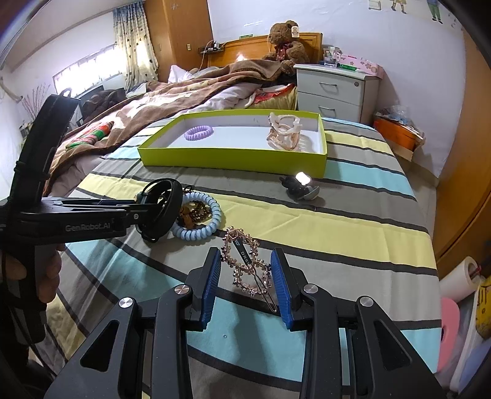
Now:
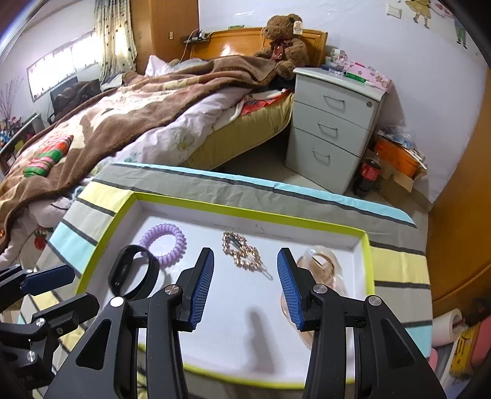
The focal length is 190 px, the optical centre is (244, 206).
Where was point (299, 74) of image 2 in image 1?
[298, 68]
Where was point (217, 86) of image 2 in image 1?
[233, 81]
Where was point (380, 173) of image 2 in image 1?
hidden
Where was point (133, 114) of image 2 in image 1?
[166, 105]
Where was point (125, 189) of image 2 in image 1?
hidden
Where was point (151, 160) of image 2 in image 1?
hidden
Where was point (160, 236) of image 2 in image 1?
[197, 131]
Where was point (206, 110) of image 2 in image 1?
[225, 97]
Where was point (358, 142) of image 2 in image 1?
[353, 117]
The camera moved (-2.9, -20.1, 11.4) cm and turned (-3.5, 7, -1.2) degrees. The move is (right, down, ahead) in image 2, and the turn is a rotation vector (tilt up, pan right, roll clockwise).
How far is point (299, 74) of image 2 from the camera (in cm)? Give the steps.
In image 1: (298, 68)
Lens distortion: too large to triangulate
Estimated depth ~ 65.4 cm
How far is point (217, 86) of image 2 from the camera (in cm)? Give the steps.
In image 1: (233, 81)
Lens distortion: too large to triangulate
Estimated depth ~ 62.0 cm
